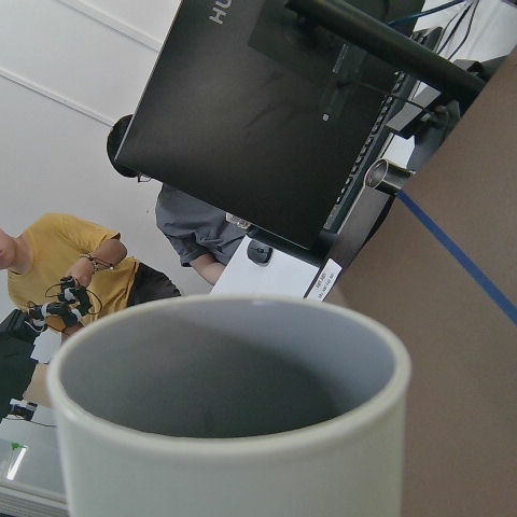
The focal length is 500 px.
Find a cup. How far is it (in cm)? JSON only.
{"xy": [208, 404], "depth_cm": 15.3}
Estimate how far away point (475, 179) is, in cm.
52.4
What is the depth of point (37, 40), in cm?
230.4
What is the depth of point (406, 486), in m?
0.457
